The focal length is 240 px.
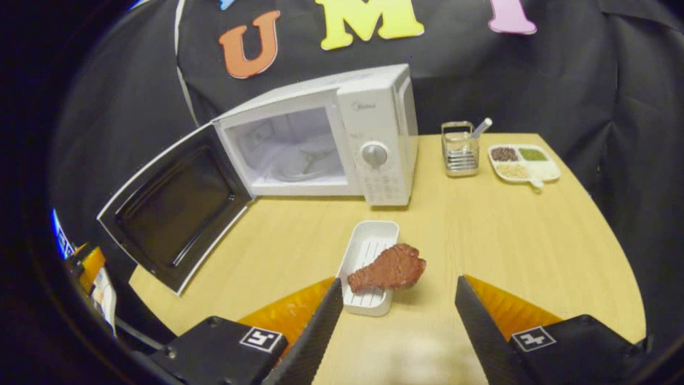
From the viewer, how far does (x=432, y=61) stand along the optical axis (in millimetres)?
596

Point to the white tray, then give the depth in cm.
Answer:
[369,251], 34.4 cm

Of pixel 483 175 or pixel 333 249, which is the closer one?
pixel 333 249

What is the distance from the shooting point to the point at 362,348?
0.225 metres

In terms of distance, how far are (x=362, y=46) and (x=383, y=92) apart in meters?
0.535

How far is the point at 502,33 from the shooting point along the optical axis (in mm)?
432

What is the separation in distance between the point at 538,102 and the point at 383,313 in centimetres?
84.0

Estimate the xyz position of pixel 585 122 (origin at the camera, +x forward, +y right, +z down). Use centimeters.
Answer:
(44.4, 86.3, -30.3)

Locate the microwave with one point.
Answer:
(332, 133)

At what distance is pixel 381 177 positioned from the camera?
0.386 metres

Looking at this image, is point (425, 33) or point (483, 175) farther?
point (425, 33)

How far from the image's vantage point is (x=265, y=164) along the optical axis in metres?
0.610

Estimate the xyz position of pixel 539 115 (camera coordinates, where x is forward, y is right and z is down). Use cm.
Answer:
(54.0, 65.9, -31.3)

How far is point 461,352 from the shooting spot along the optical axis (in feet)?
0.588

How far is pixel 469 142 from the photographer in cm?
41.8

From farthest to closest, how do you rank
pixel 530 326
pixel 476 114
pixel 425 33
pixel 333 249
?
1. pixel 476 114
2. pixel 425 33
3. pixel 333 249
4. pixel 530 326

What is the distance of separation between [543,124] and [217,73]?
1356 millimetres

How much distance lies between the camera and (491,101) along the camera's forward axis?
0.598 metres

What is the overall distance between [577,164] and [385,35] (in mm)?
932
